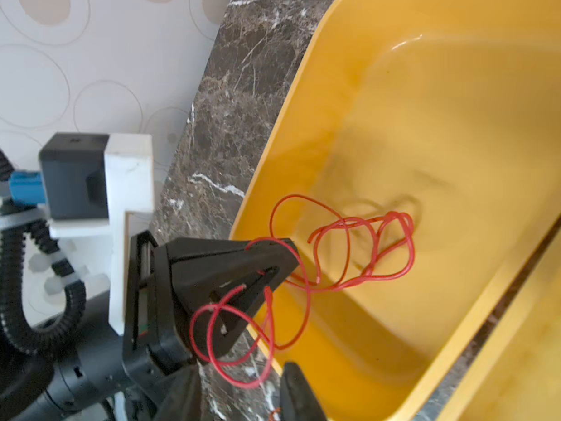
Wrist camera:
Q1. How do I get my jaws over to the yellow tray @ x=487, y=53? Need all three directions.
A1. 6.0 inches right, 3.2 inches up and 5.6 inches forward to get there.

